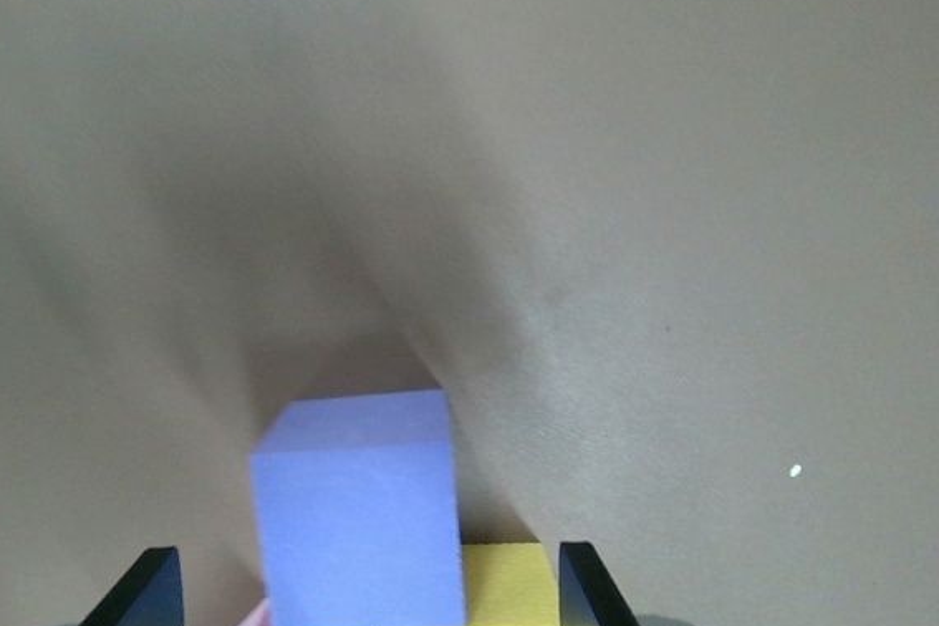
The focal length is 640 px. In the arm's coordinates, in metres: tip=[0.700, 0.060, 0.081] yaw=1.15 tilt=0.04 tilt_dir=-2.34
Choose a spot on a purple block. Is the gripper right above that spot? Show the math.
Purple block: pixel (360, 537)
Spot straight below the gripper: (377, 522)
Gap right in the image ≈ -0.005 m
Gap up in the image ≈ -0.006 m
Image right, in the arm's axes = (cos(yaw), sin(yaw)) = (cos(1.15), sin(1.15)) = (0.408, 0.913)
Image up, in the arm's axes = (-sin(yaw), cos(yaw)) = (-0.913, 0.408)
Move = gap right × image right + gap up × image up = -0.005 × (0.408, 0.913) + (-0.006) × (-0.913, 0.408) = (0.003, -0.007) m
New position = tip + move = (0.700, 0.060) + (0.003, -0.007) = (0.703, 0.053) m
Length of the move = √(0.003² + (-0.007)²) = 0.008 m
Lined up (within 0.02 m)? 0.008 < 0.02, so yes
